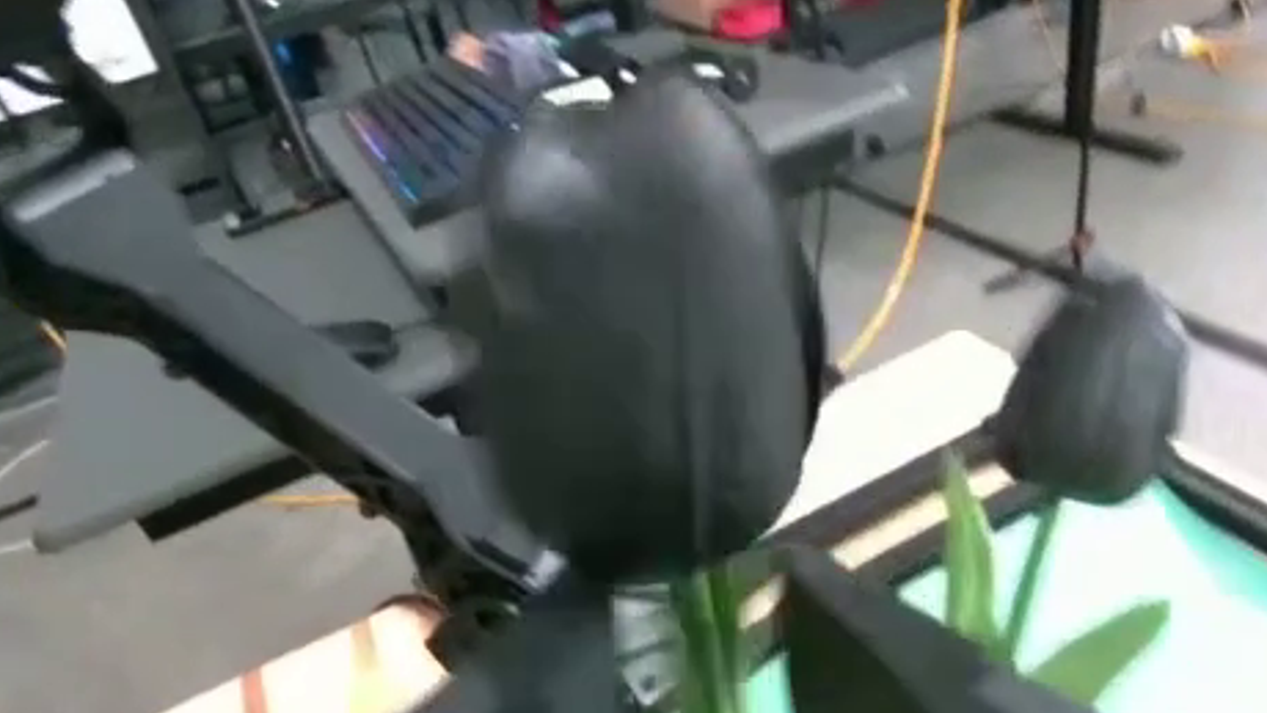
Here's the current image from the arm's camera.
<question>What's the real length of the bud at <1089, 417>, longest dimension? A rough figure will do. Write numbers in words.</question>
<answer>Forty-one millimetres.</answer>
